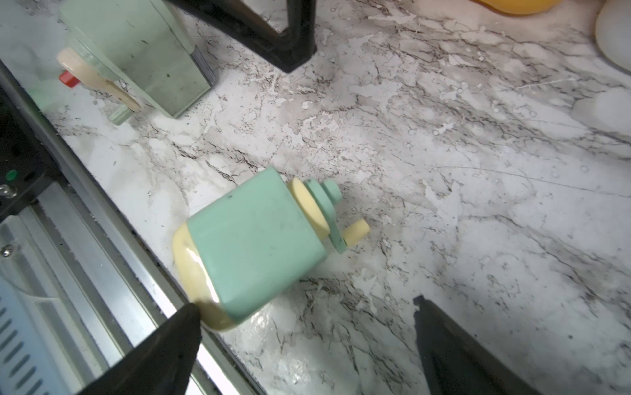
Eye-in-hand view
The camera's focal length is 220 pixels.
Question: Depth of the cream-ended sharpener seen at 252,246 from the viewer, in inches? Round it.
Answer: 4 in.

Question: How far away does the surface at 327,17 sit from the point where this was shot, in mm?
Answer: 245 mm.

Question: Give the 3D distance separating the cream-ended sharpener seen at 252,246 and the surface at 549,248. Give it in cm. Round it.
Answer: 22 cm.

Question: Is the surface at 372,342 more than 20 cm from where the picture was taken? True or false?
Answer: False.

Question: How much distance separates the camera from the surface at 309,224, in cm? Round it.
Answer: 10 cm.

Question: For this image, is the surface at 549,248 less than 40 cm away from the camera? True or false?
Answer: True.

